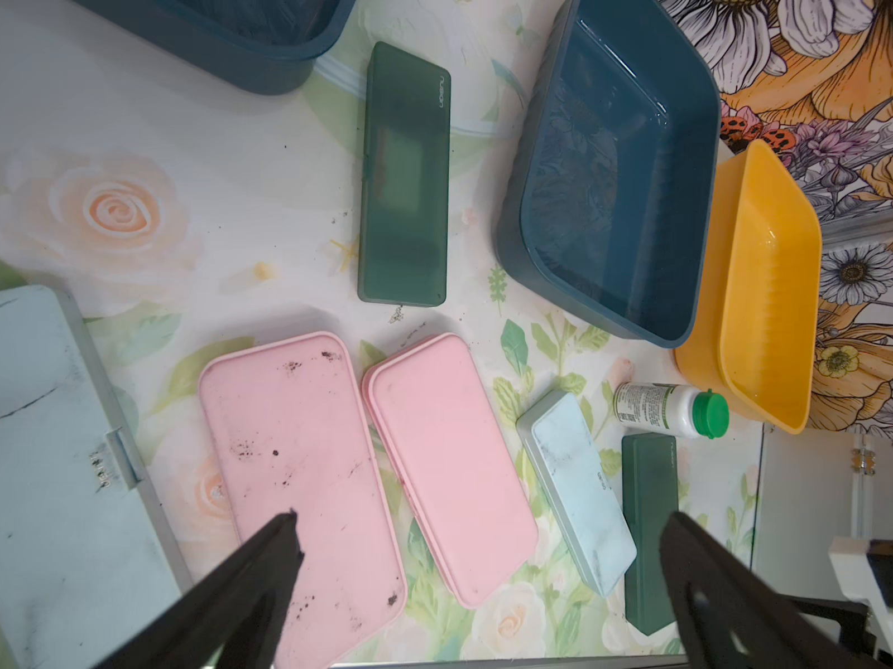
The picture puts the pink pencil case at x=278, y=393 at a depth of 24 centimeters.
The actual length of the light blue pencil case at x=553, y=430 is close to 20 centimeters.
